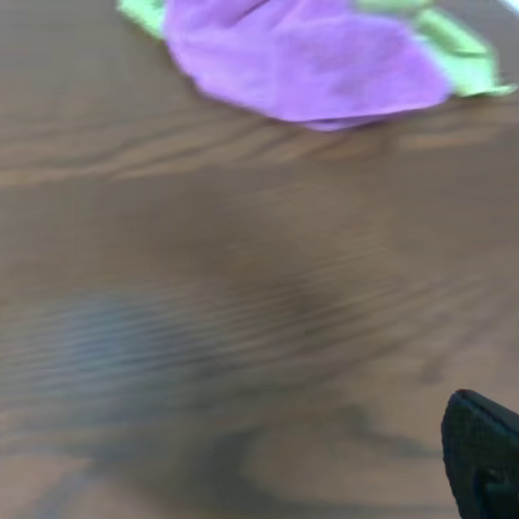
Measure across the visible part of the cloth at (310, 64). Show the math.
Actual size ≈ 19.8 cm
Edge pixels: (178, 64), (434, 64)
Size in the image = 434 − 178 = 256 px
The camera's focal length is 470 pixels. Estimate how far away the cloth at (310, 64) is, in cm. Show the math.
Distance = focal length × actual size / size in the image = 470 × 19.8 / 256 = 36.4 cm
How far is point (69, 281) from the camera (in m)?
0.27
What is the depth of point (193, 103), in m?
0.38
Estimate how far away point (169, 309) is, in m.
0.27
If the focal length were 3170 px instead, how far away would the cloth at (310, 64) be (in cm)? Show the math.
Distance = focal length × actual size / size in the image = 3170 × 19.8 / 256 = 245.2 cm
